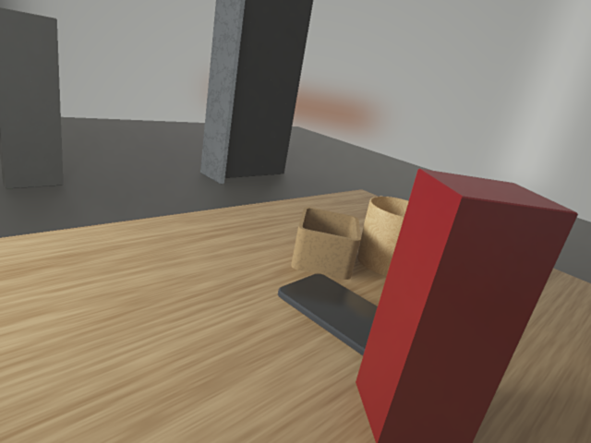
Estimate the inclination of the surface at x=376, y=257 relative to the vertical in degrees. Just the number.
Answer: 2
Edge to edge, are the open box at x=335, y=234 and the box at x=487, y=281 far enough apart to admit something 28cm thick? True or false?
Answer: False
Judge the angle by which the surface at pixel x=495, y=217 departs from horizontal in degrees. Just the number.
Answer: 90
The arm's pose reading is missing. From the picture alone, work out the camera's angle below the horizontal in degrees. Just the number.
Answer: 21
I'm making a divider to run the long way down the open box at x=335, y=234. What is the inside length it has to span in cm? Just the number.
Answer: 8
